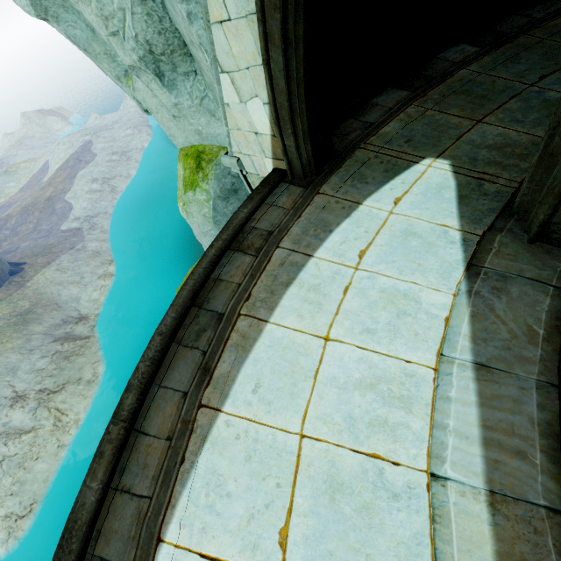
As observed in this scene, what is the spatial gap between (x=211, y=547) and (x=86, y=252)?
125 feet

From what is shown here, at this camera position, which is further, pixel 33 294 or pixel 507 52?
pixel 33 294

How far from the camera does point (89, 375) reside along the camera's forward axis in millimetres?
23438

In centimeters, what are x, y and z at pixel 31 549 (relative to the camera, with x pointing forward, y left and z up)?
(1831, 1622, -1754)

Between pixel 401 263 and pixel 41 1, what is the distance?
6767mm

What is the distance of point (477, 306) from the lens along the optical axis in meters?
2.39

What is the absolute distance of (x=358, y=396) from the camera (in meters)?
2.33

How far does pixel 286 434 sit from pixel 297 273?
164 cm

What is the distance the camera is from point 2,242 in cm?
3703

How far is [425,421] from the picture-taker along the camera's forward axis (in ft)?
6.85

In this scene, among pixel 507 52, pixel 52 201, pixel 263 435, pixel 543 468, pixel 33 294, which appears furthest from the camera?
pixel 52 201

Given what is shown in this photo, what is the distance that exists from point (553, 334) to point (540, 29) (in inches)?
193

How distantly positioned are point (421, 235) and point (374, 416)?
1864 mm

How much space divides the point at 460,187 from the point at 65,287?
3510 centimetres

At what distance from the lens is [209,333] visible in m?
3.19

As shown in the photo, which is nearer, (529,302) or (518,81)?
(529,302)

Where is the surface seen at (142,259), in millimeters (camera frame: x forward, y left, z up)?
(31953, 15727, 2347)

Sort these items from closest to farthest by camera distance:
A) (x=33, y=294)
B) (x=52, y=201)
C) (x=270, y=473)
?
1. (x=270, y=473)
2. (x=33, y=294)
3. (x=52, y=201)

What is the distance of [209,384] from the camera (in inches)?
112

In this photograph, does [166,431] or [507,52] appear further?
[507,52]

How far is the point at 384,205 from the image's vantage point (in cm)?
333

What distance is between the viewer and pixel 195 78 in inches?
185

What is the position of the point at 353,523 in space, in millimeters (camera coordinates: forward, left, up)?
(1919, -501, -1664)
